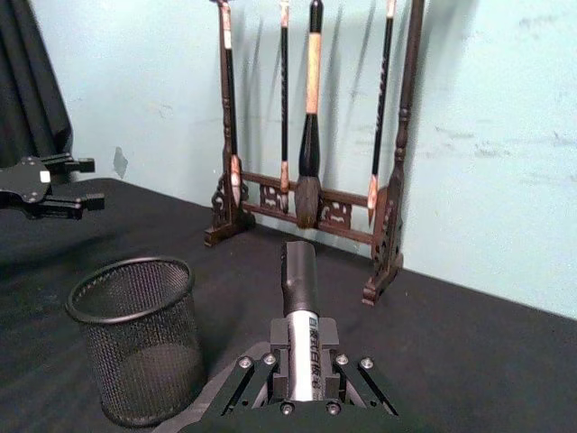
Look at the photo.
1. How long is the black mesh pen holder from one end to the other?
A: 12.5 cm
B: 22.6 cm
A
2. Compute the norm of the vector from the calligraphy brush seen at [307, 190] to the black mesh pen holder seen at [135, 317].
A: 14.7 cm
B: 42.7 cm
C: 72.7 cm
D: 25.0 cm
D
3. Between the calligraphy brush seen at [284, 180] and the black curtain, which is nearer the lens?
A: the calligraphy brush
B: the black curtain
A
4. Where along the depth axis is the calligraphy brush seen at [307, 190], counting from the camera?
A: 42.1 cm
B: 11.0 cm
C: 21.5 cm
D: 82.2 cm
A
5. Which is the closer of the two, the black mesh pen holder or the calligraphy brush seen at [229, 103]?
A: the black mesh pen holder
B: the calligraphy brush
A
